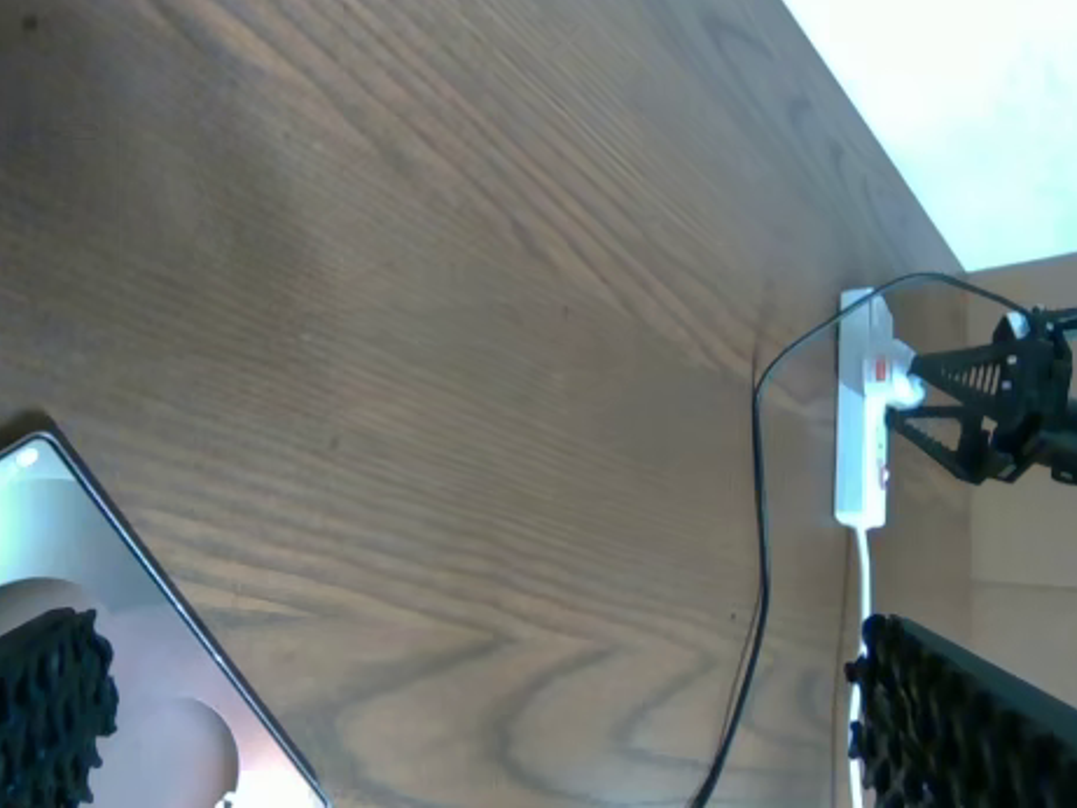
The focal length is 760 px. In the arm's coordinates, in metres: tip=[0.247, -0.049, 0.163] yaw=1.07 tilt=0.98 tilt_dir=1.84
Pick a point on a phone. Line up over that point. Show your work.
Phone: at (17, 547)
Going straight down, the gripper lands at: (59, 574)
Error right in the image ≈ -0.011 m
Error up in the image ≈ 0.007 m
Image right, in the arm's axes = (cos(yaw), sin(yaw)) = (cos(1.07), sin(1.07)) = (0.480, 0.877)
Image up, in the arm's axes = (-sin(yaw), cos(yaw)) = (-0.877, 0.480)
Move = error right × image right + error up × image up = -0.011 × (0.480, 0.877) + 0.007 × (-0.877, 0.480) = (-0.011, -0.006) m
Target = tip + move = (0.247, -0.049) + (-0.011, -0.006) = (0.236, -0.055) m
Distance to move = √((-0.011)² + (-0.006)²) = 0.013 m
Lined up before moving (within 0.02 m)? 0.013 < 0.02, so yes
